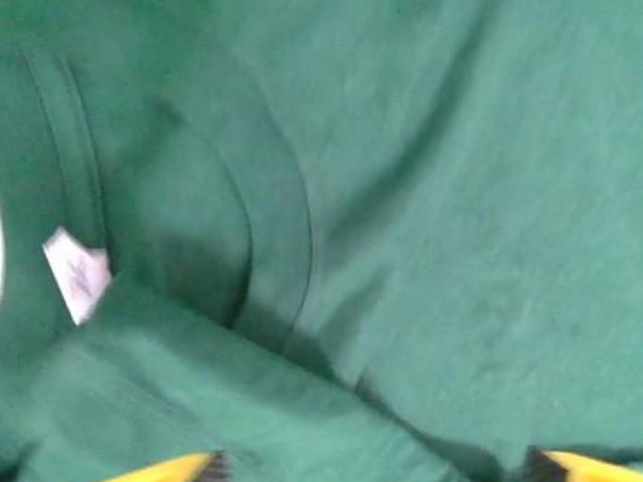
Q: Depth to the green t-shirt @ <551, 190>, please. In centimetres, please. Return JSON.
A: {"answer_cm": 25.5}
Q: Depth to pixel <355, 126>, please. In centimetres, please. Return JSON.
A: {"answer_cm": 21.8}
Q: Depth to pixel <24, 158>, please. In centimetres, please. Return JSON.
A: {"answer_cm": 18.5}
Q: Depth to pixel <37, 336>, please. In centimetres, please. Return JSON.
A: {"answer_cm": 19.6}
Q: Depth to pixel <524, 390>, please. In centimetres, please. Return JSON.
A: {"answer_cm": 27.8}
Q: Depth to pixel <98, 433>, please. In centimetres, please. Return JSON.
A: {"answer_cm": 21.1}
